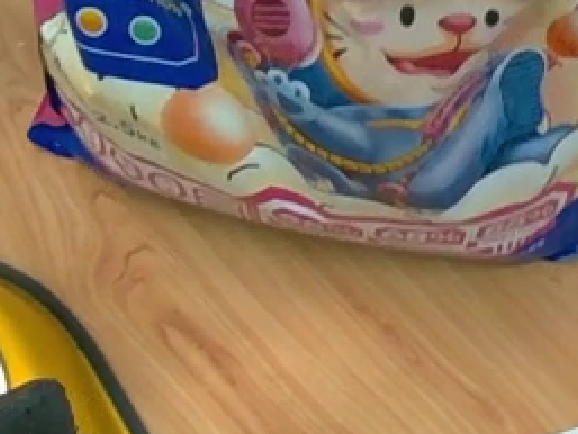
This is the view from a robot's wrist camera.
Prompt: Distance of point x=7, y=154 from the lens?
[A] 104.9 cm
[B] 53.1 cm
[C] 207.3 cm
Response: [B]

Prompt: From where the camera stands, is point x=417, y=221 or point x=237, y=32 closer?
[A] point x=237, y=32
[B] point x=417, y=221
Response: [A]

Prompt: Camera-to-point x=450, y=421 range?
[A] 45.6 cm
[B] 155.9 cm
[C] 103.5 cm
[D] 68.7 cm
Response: [A]

